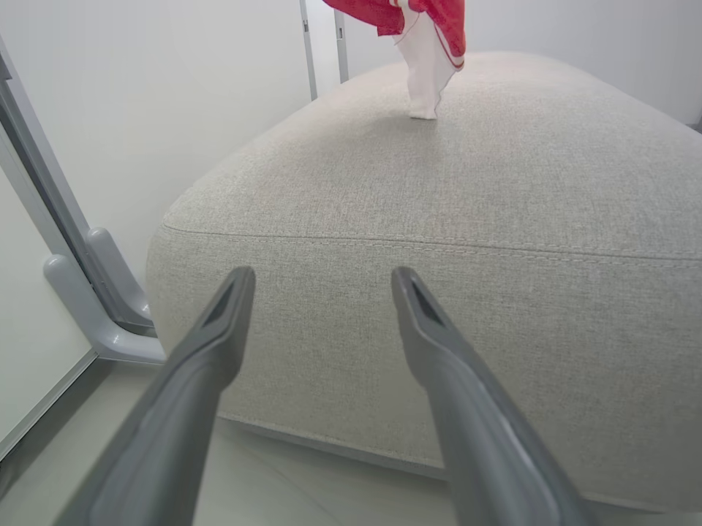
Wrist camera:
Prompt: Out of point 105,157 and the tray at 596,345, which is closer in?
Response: not in this picture

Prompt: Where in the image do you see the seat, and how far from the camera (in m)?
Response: 523,183, 0.258 m

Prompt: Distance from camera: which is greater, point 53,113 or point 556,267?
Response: point 53,113

